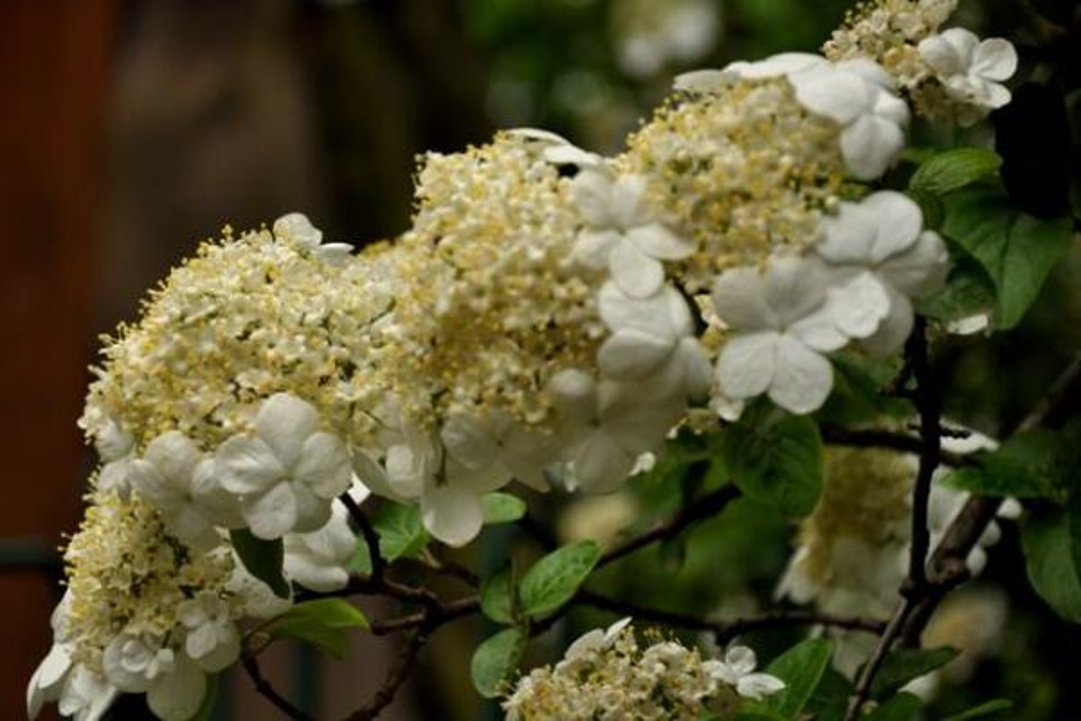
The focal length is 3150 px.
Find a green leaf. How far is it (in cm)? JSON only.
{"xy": [1006, 246], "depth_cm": 73.0}
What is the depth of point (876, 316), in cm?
62.1
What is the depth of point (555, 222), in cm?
63.4
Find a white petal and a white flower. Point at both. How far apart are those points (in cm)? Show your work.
White petal: pixel (800, 377), depth ≈ 62.7 cm
White flower: pixel (881, 267), depth ≈ 62.8 cm
Difference in the image plane ≈ 2.7 cm
Depth difference = 62.8 - 62.7 = 0.1 cm
Distance = sqrt(difference in the image plane^2 + depth difference^2) = sqrt(2.7^2 + 0.1^2) = 2.7 cm
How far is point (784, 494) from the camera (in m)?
0.713
